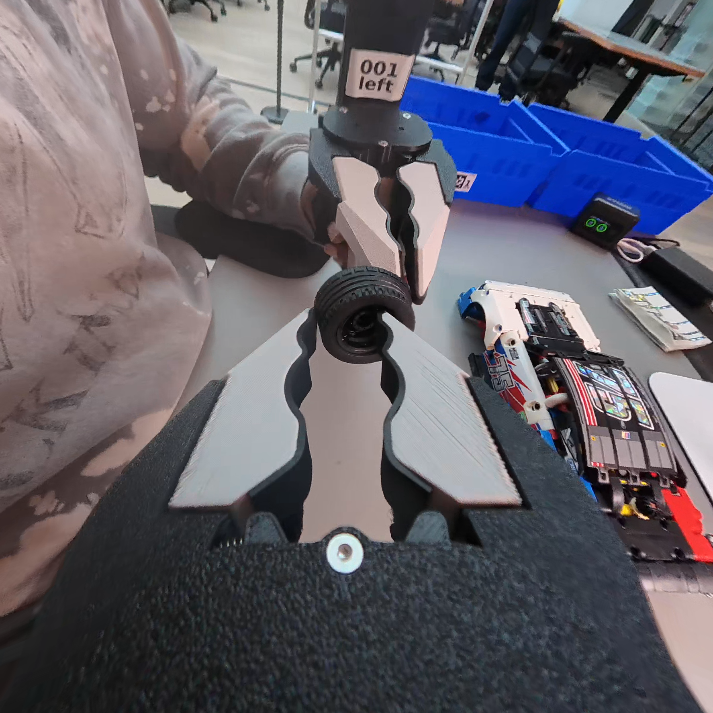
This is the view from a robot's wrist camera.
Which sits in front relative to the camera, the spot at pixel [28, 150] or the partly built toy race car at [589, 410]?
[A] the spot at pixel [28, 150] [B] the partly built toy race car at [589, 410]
A

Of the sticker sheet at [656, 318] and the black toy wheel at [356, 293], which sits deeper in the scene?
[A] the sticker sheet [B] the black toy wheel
A

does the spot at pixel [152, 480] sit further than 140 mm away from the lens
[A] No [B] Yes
A

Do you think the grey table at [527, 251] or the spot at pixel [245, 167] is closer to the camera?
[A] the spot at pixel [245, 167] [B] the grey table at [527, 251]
A

